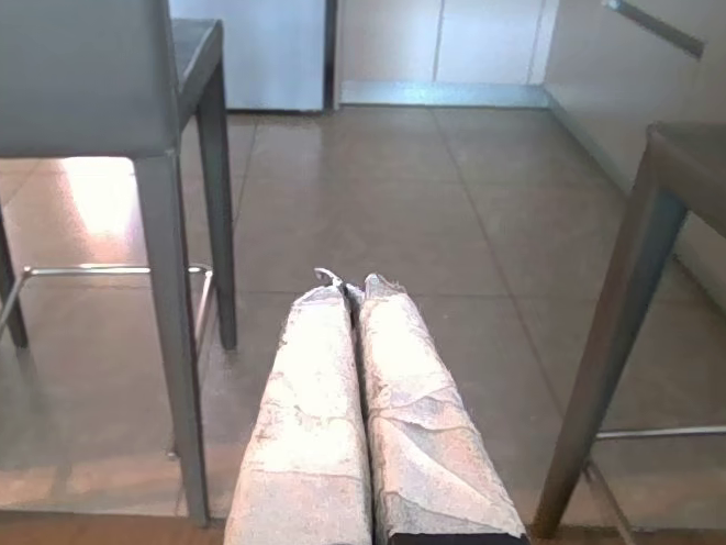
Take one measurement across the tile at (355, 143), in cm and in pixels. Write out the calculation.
Physical size ≈ 59.6 cm
Edge pixels: (255, 143), (445, 144)
Size in pixels = sqrt((445 - 255)^2 + (144 - 143)^2) = 190 px
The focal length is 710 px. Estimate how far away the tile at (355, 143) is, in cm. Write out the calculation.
Depth = focal length * physical size / size in pixels = 710 * 59.6 / 190 = 222.7 cm
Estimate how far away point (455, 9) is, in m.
2.33
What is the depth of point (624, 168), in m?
1.80
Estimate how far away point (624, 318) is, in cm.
73.1
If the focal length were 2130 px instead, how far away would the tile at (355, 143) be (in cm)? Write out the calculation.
Depth = focal length * physical size / size in pixels = 2130 * 59.6 / 190 = 668.1 cm
